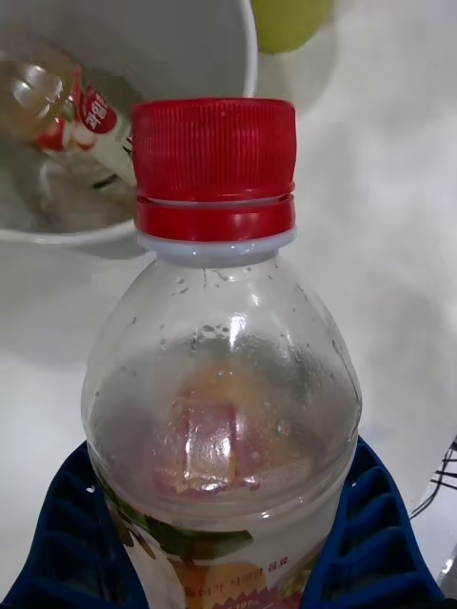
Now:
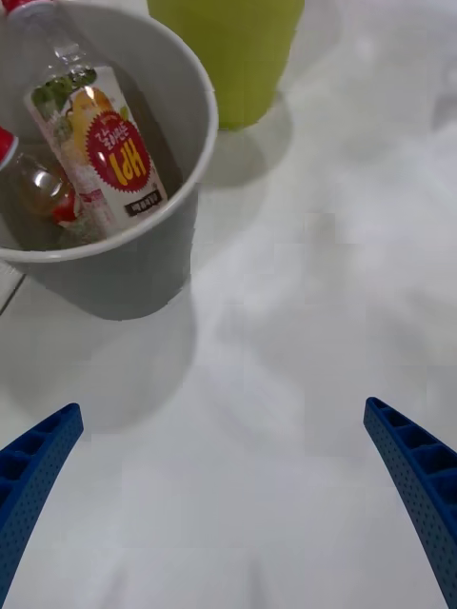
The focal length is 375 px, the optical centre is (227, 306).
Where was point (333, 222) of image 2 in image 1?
[348, 199]
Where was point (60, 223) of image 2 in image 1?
[46, 151]
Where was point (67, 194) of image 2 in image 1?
[58, 122]
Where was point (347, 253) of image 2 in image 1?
[351, 237]
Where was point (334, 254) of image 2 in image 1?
[339, 235]
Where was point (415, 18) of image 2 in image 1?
out of view
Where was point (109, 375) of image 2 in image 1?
[81, 314]
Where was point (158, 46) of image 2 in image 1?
out of view
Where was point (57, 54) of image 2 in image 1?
out of view
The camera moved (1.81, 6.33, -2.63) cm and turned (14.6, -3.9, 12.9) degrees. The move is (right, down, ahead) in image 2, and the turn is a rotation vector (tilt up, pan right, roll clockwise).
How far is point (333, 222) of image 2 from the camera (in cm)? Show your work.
Match in image 1: (348, 199)
Lens distortion: small
Without the rotation = (348, 199) rotated by (-14.6, 3.9, -12.9) degrees = (354, 269)
Shift in y = 269 - 222 = 47 px
Pixels from centre = 269 - 306 = -37 px
Depth = (focal length × move down - pixels from centre × move ahead) / shift = (375 × 6.33 - (-37) × (-2.63)) / 47 = (2373.75 - 97.31) / 47 = 2276.44 / 47 = 48.4 cm
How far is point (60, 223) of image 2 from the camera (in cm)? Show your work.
Match in image 1: (46, 151)
Lens distortion: small
Without the rotation = (46, 151) rotated by (-14.6, 3.9, -12.9) degrees = (68, 293)
Shift in y = 293 - 223 = 70 px
Pixels from centre = 293 - 306 = -13 px
Depth = (focal length × move down - pixels from centre × move ahead) / shift = (375 × 6.33 - (-13) × (-2.63)) / 70 = (2373.75 - 34.19) / 70 = 2339.56 / 70 = 33.4 cm
